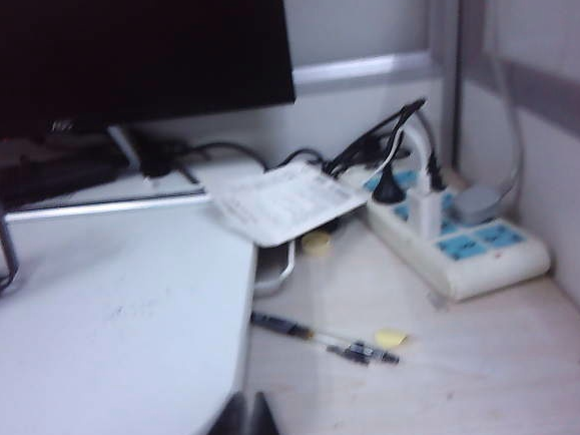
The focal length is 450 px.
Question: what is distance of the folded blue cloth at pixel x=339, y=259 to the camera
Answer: The camera can't see the folded blue cloth from here.

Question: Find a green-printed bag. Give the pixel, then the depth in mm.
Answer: I can't spot any green-printed bag.

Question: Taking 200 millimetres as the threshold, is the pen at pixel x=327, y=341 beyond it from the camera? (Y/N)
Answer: Y

